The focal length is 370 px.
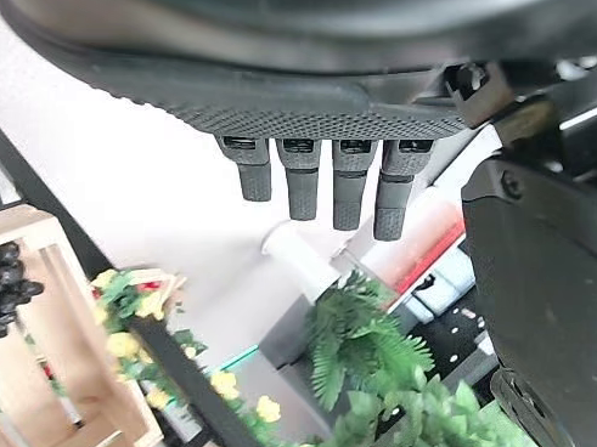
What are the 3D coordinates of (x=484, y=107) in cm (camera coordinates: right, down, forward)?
(3.1, -1.9, 6.1)

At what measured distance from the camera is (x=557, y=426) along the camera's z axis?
73mm

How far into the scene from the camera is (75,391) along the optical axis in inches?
22.09

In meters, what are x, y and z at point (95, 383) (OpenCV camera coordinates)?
(-0.314, 0.249, 0.580)

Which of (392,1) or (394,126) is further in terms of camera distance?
(394,126)

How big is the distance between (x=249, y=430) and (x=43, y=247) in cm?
30.8

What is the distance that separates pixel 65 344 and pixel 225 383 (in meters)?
0.26

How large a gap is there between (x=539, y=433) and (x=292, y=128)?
93 mm

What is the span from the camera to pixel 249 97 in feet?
0.21

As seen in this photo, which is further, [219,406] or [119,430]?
[119,430]

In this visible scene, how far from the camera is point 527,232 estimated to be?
0.202 ft

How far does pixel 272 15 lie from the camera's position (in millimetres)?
48

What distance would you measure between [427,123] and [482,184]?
0.76 inches

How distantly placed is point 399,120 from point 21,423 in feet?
2.17

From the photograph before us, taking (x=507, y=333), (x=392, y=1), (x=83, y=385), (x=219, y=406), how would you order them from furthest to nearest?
(x=83, y=385) → (x=219, y=406) → (x=507, y=333) → (x=392, y=1)

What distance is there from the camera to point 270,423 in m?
0.42

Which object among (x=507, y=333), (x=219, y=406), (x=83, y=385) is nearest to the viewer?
(x=507, y=333)

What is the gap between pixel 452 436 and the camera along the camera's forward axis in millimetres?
1210

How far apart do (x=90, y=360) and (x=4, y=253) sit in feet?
0.66

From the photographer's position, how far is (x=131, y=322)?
443 millimetres

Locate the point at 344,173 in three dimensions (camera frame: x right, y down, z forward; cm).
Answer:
(1.9, -2.0, 15.1)

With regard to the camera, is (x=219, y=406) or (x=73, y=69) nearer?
(x=73, y=69)

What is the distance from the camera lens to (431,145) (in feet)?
0.41
